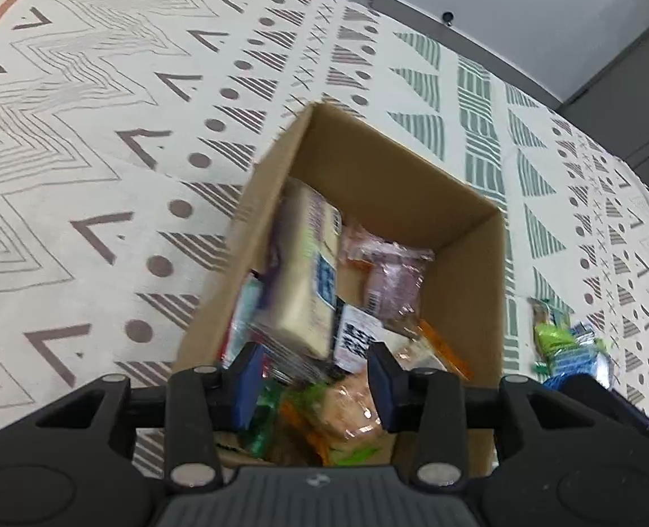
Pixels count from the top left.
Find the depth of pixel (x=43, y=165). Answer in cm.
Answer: 25.7 centimetres
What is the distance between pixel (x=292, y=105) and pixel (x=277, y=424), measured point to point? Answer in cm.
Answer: 28.7 centimetres
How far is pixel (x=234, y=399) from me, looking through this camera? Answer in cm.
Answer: 9.9 centimetres
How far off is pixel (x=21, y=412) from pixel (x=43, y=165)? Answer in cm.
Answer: 17.8 centimetres
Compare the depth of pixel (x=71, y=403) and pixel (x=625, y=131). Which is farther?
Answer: pixel (x=625, y=131)
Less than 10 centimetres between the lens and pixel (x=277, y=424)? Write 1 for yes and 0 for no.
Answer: 0
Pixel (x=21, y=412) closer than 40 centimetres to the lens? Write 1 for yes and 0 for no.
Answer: 1
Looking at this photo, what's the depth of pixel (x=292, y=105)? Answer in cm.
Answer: 37.9 centimetres
